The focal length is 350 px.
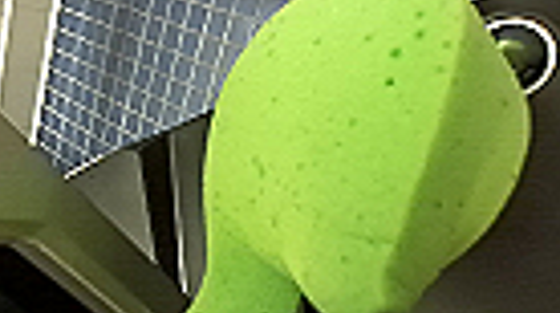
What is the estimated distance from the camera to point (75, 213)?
0.17 meters

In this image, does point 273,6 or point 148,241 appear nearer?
point 148,241

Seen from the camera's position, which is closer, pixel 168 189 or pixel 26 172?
pixel 26 172

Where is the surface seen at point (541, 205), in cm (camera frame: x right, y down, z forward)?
(16.9, 3.1, 23.1)

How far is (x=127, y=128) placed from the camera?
798mm

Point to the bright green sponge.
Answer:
(371, 148)

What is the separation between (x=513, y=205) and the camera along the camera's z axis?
0.24 m

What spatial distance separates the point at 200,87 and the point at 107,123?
28.9 cm

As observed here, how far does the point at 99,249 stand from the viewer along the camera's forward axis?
0.18 metres

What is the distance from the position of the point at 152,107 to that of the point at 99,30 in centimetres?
24.0

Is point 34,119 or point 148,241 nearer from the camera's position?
point 148,241

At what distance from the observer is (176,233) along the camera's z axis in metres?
0.42

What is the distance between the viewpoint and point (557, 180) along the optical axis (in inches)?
8.93

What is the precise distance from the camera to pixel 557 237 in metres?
0.23

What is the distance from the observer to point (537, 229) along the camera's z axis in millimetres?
232

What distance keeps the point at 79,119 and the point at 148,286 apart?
0.82 meters

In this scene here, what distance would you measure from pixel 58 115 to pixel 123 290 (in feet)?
2.94

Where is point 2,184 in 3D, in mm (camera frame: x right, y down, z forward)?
(-119, 12, 149)
